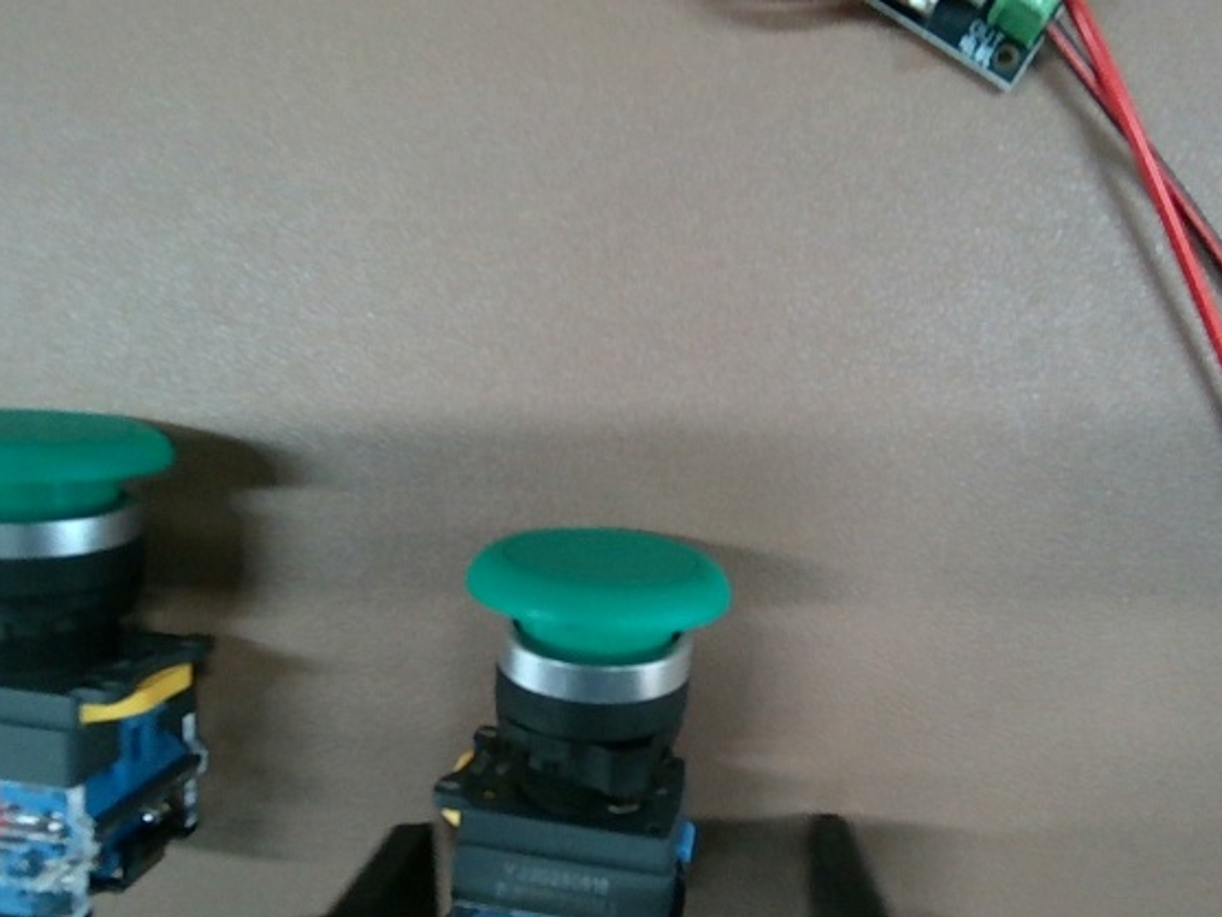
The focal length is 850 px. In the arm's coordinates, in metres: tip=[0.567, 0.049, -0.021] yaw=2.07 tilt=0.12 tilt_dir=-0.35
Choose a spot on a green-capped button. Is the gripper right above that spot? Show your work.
Green-capped button: pixel (600, 597)
Where the gripper would land: (624, 857)
Error right in the picture ≈ 0.004 m
Error up in the picture ≈ 0.062 m
Picture right, in the arm's axes = (cos(yaw), sin(yaw)) = (cos(2.07), sin(2.07)) = (-0.479, 0.878)
Picture up, in the arm's axes = (-sin(yaw), cos(yaw)) = (-0.878, -0.479)
Move = error right × picture right + error up × picture up = 0.004 × (-0.479, 0.878) + 0.062 × (-0.878, -0.479) = (-0.056, -0.026) m
Goal = tip + move = (0.567, 0.049) + (-0.056, -0.026) = (0.511, 0.023) m
Distance to move = √((-0.056)² + (-0.026)²) = 0.062 m
Lined up (within 0.02 m)? 0.062 ≥ 0.02, so no
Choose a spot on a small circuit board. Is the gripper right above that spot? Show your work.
Small circuit board: pixel (994, 38)
Where the gripper would land: (624, 857)
Error right in the picture ≈ 0.061 m
Error up in the picture ≈ 0.140 m
Picture right, in the arm's axes = (cos(yaw), sin(yaw)) = (cos(2.07), sin(2.07)) = (-0.479, 0.878)
Picture up, in the arm's axes = (-sin(yaw), cos(yaw)) = (-0.878, -0.479)
Move = error right × picture right + error up × picture up = 0.061 × (-0.479, 0.878) + 0.140 × (-0.878, -0.479) = (-0.152, -0.014) m
Goal = tip + move = (0.567, 0.049) + (-0.152, -0.014) = (0.415, 0.035) m
Distance to move = √((-0.152)² + (-0.014)²) = 0.153 m
Lined up (within 0.02 m)? 0.153 ≥ 0.02, so no
